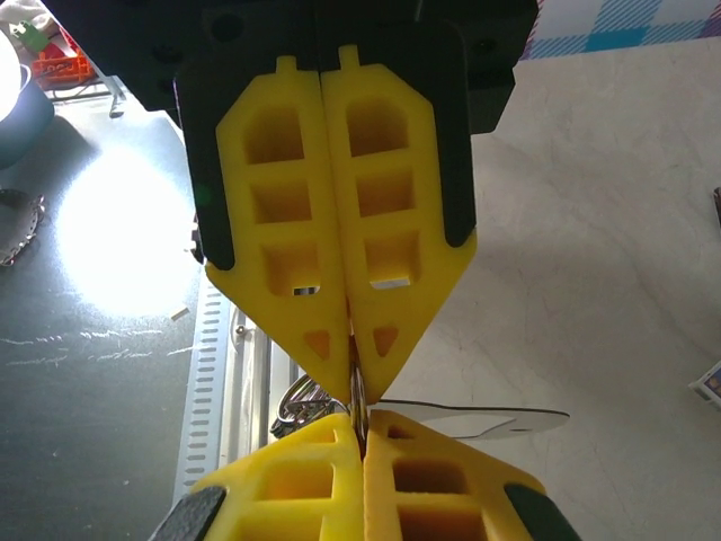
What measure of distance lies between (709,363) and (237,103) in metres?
0.515

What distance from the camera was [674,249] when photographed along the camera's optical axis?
1.582 ft

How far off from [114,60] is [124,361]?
1.521 ft

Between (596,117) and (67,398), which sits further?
(596,117)

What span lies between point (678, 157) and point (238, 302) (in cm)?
63.8

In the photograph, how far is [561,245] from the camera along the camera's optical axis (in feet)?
1.636

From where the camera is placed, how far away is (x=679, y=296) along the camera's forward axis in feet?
1.497

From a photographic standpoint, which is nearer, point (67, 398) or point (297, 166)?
point (297, 166)

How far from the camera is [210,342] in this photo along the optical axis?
0.486m

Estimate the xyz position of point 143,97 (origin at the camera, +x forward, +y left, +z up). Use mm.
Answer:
(106, 51, 42)

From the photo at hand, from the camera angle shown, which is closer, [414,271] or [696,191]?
[414,271]

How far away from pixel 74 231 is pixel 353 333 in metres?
0.616

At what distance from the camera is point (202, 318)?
500 millimetres

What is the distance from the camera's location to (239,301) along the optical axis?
0.267ft

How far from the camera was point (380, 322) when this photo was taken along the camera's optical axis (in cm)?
8.2

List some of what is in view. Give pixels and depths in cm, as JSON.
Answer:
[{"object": "bright light glare", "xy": [125, 241], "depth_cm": 56.2}]

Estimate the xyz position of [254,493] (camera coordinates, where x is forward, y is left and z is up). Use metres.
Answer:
(0.063, 0.015, -0.032)

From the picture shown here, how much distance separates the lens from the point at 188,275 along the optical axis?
0.529 metres
